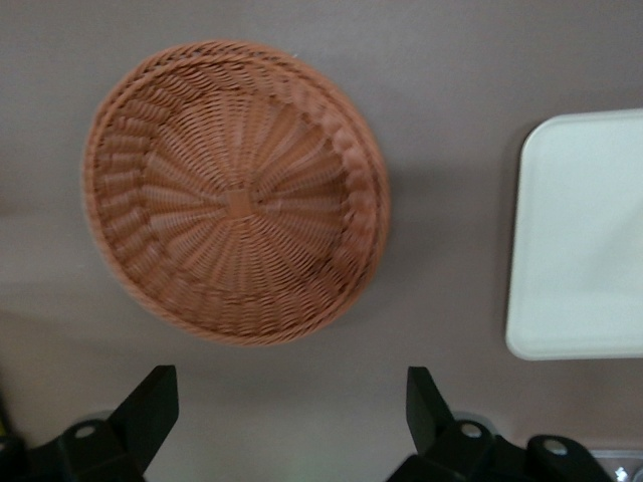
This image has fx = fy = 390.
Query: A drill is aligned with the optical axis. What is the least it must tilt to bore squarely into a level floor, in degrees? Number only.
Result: 20
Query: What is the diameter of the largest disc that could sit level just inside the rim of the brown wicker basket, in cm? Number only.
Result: 27.2
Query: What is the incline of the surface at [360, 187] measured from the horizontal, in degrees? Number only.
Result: 61
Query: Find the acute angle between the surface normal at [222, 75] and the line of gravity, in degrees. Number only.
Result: 67
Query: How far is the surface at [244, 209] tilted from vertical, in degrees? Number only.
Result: 89
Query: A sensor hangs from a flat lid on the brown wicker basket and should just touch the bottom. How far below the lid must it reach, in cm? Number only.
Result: 4.4
